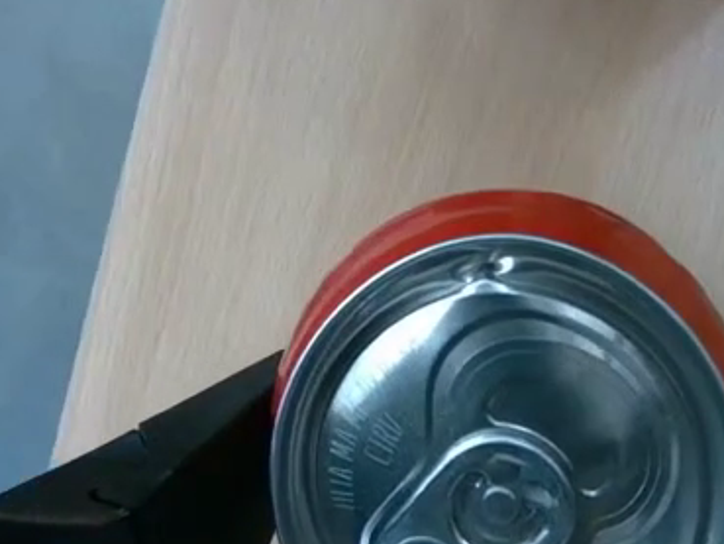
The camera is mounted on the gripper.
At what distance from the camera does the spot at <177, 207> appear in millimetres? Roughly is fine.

Around 214 mm

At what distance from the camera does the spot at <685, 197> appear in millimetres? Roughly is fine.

Around 168 mm

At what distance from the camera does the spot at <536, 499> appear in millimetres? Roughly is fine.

Around 79 mm

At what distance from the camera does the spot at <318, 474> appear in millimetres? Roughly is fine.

Around 87 mm

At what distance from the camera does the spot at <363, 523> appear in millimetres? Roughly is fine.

Around 86 mm

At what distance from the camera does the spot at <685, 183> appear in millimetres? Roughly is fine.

Around 168 mm

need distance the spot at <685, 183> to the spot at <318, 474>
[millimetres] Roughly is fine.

Around 136 mm

